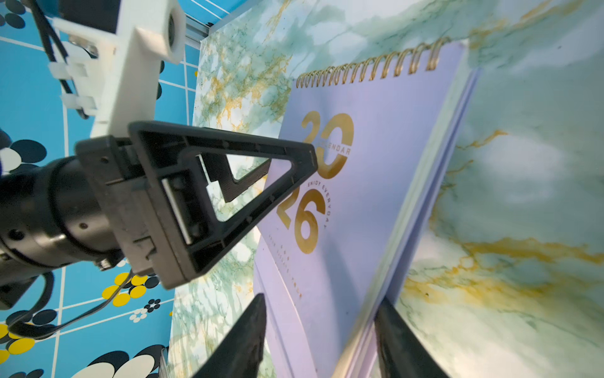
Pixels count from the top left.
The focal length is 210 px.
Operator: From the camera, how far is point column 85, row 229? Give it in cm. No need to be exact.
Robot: In camera coordinates, point column 85, row 229 has a depth of 12 cm.
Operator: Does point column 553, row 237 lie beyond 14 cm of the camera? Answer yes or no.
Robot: No
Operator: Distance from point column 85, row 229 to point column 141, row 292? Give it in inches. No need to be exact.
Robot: Measured point to point, point column 141, row 292 and point column 85, row 229 are 19 in apart.
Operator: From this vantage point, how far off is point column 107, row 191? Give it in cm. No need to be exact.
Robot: Relative to the camera, point column 107, row 191 sits at a depth of 10 cm.
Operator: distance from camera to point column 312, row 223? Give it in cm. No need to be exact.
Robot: In camera coordinates, point column 312, row 223 has a depth of 15 cm.
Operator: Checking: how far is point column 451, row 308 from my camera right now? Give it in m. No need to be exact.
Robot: Looking through the camera, point column 451, row 308 is about 0.11 m away.
